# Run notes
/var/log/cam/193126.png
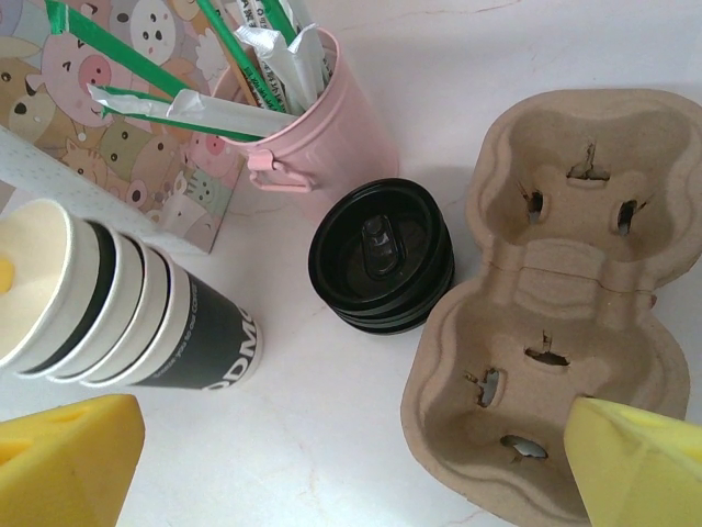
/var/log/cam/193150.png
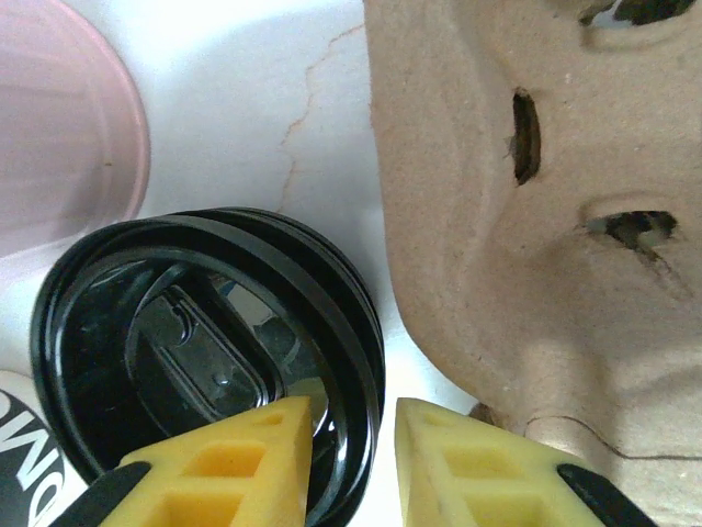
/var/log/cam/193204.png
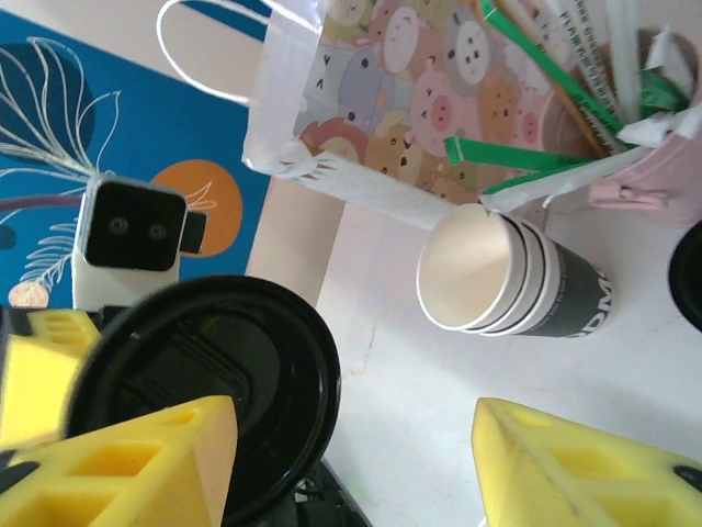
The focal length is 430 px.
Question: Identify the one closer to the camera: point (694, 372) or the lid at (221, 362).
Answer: lid at (221, 362)

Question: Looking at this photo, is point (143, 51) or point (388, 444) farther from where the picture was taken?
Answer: point (143, 51)

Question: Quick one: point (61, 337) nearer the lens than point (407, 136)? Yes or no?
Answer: yes

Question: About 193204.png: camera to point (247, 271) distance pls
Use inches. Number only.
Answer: 30.4

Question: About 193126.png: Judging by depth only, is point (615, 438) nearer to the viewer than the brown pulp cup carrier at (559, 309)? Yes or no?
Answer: yes

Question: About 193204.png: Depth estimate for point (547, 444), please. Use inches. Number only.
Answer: 2.8

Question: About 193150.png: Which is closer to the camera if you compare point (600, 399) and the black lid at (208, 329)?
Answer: point (600, 399)

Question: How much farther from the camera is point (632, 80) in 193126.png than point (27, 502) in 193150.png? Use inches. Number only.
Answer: 5.4

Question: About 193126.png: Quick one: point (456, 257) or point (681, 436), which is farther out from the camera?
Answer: point (456, 257)

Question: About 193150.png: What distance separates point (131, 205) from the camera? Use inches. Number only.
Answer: 5.5

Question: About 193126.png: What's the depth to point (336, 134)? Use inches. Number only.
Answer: 10.5

